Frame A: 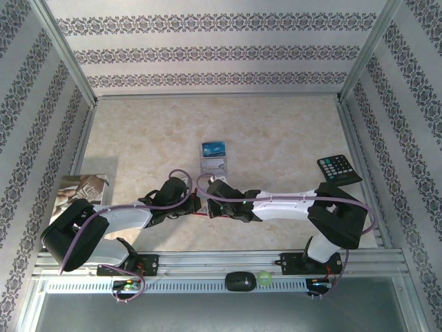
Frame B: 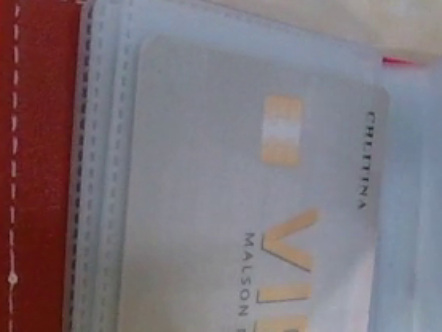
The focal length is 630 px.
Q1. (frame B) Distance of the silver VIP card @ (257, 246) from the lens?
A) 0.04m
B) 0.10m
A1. B

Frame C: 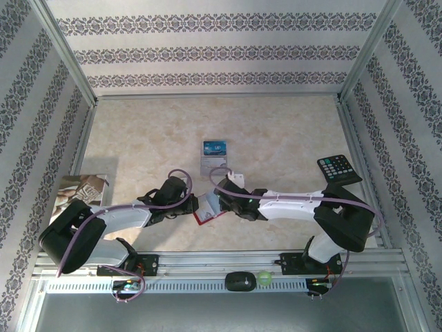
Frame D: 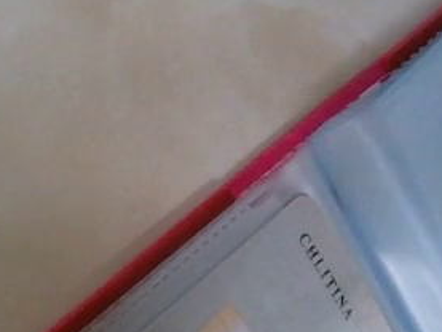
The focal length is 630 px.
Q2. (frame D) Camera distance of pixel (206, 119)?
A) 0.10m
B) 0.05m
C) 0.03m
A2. A

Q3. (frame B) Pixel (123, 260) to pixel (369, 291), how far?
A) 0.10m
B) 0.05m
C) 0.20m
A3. B

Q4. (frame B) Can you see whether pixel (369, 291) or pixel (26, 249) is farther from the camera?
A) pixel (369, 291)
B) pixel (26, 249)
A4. A

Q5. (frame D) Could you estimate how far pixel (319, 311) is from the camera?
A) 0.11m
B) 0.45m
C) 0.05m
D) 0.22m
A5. A

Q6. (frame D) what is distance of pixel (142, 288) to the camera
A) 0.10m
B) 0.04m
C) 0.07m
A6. A

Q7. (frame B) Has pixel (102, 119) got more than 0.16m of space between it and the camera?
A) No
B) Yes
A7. A

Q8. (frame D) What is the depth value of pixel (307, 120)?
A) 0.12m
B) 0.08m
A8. A

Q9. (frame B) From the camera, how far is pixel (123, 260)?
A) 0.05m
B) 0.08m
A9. B

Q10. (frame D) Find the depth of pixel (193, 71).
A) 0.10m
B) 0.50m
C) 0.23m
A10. A

